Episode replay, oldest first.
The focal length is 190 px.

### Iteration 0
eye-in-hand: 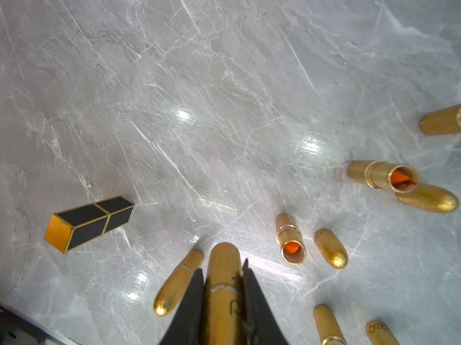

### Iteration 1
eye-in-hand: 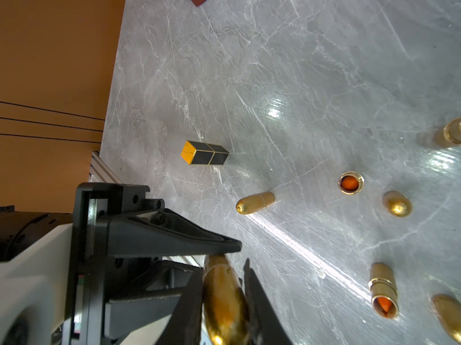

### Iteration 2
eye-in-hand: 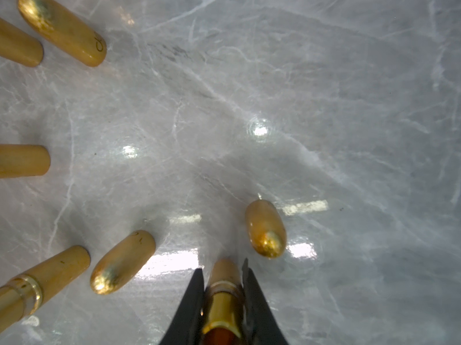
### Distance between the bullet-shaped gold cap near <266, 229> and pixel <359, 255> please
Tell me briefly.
Approximately 70 mm.

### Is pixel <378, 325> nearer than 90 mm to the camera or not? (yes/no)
No.

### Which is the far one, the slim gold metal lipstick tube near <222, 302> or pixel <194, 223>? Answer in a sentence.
Pixel <194, 223> lies farther out.

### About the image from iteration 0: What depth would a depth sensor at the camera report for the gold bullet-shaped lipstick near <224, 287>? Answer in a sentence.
The depth is 78 mm.

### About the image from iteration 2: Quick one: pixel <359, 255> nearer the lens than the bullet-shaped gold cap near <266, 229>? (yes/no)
No.

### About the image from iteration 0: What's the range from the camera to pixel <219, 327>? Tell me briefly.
Somewhere near 65 mm.

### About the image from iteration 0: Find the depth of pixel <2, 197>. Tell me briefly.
Looks like 258 mm.

